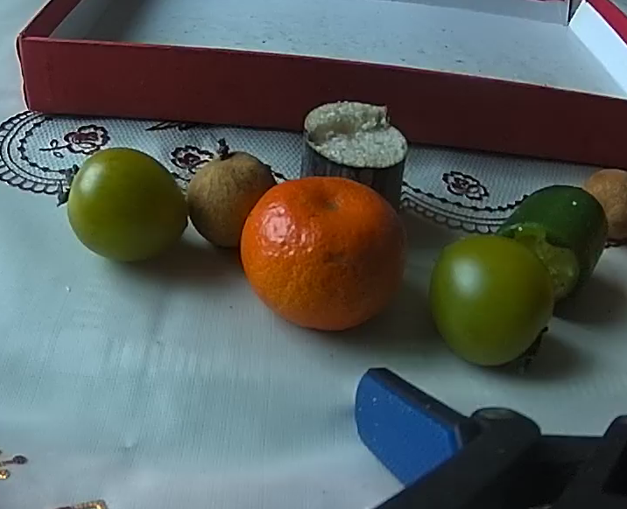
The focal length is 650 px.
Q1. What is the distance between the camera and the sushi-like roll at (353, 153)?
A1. about 0.201 m

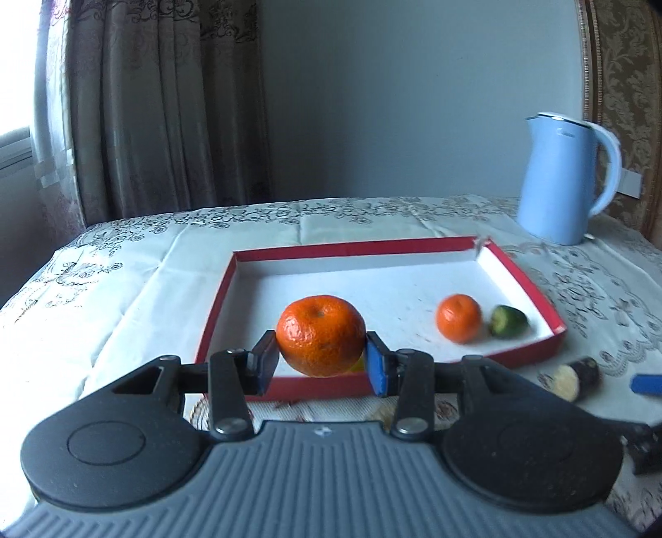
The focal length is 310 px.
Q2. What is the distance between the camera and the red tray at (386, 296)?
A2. about 0.322 m

